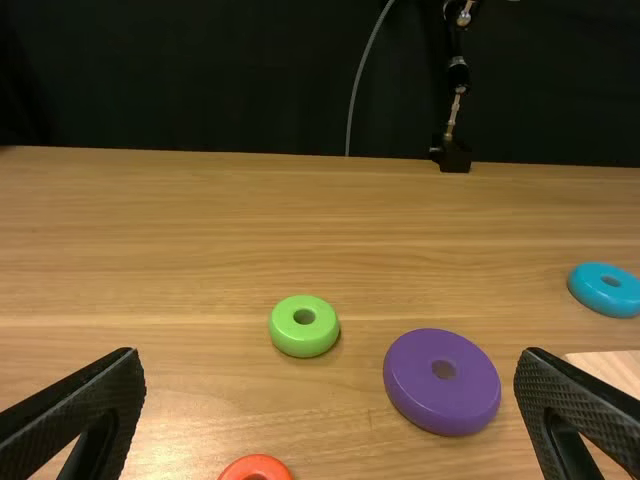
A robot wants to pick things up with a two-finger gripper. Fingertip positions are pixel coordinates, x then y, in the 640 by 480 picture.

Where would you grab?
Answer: [[377, 356], [505, 415]]

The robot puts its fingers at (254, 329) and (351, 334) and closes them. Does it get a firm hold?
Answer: Yes

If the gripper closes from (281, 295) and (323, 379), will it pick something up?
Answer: Yes

